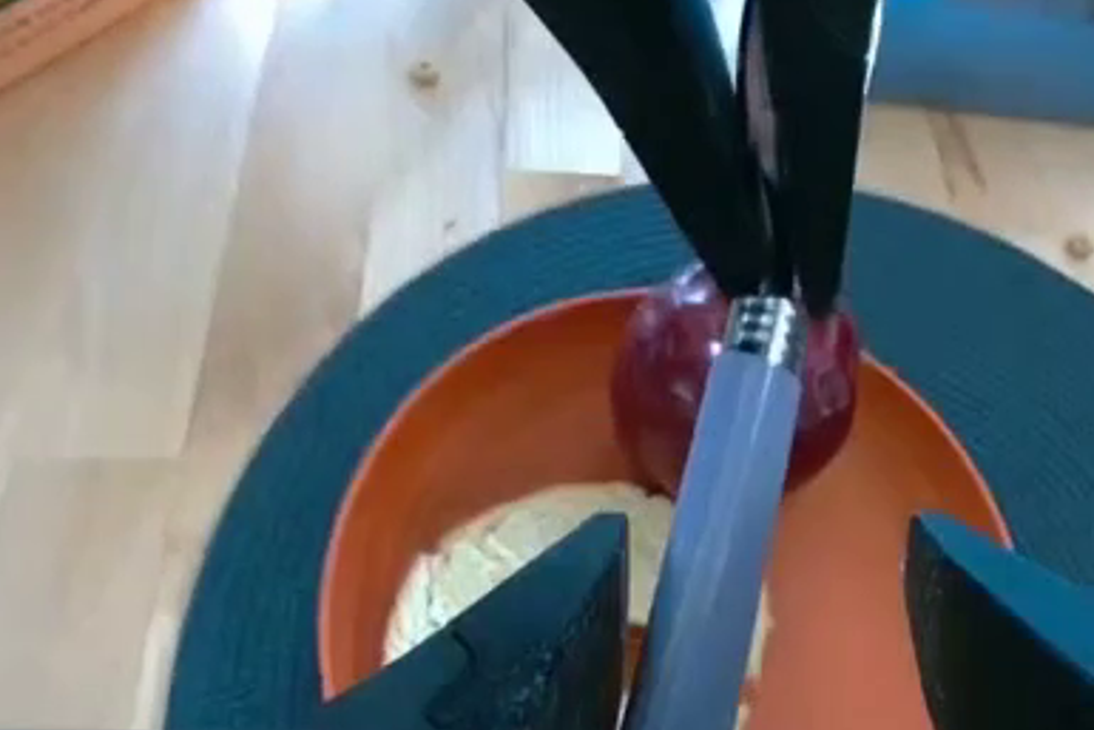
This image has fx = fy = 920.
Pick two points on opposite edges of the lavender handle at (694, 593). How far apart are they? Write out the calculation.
Actual size ~ 1.2 cm
Endpoints: (658, 586), (758, 608)
Apparent size = sqrt((758 - 658)**2 + (608 - 586)**2) = 102 px
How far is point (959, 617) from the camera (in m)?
0.089
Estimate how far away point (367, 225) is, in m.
0.337
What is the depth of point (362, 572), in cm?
25.0
